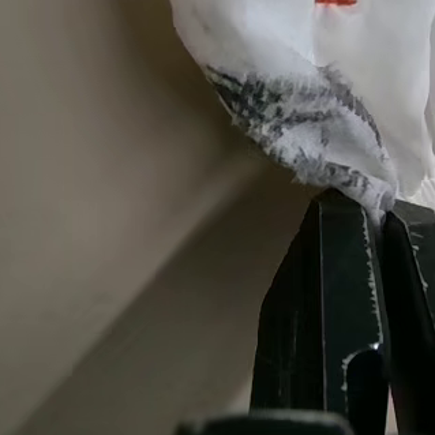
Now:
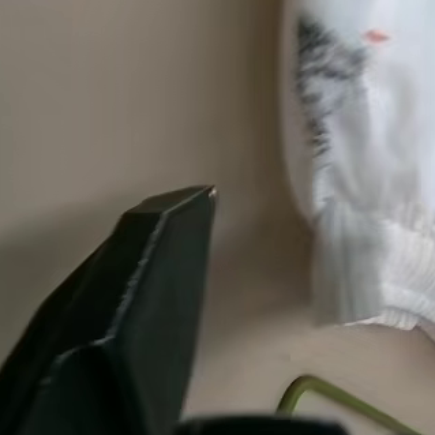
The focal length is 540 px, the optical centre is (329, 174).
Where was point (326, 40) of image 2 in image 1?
moved
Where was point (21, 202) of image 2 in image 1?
out of view
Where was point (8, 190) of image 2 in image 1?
out of view
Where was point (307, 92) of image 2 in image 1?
moved
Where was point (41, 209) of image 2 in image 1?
out of view
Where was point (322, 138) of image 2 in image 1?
moved
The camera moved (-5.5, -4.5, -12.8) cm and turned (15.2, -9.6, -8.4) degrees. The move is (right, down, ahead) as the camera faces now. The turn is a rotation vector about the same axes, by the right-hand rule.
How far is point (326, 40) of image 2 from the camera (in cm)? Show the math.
In image 1: it moved, so can't triangulate
Depth by eye ≈ 11.1 cm
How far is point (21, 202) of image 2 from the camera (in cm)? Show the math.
In image 1: out of view, so can't triangulate
Depth by eye ≈ 10.1 cm
